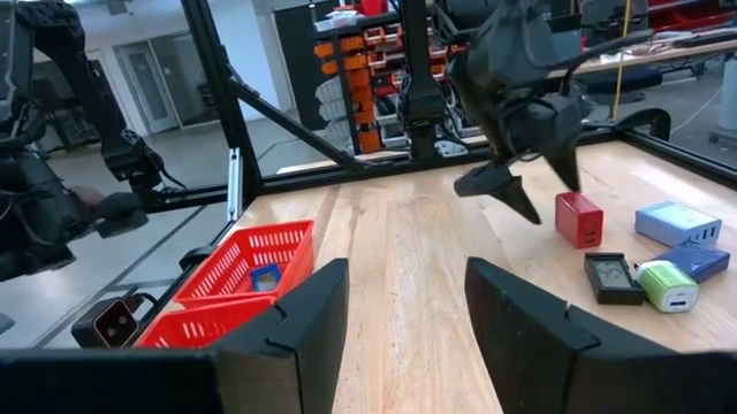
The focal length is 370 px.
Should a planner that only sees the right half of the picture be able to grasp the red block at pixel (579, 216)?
yes
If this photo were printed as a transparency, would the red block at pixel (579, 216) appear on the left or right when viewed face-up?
right
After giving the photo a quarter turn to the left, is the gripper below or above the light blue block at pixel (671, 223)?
below
